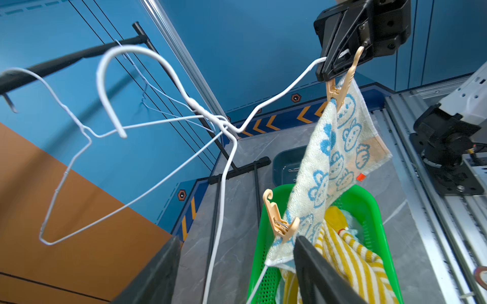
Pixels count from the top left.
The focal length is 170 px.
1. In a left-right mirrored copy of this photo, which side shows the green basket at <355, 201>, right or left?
Left.
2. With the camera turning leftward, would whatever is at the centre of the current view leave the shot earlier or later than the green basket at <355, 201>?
Later.
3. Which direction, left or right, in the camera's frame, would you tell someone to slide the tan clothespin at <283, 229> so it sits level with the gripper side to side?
Left.
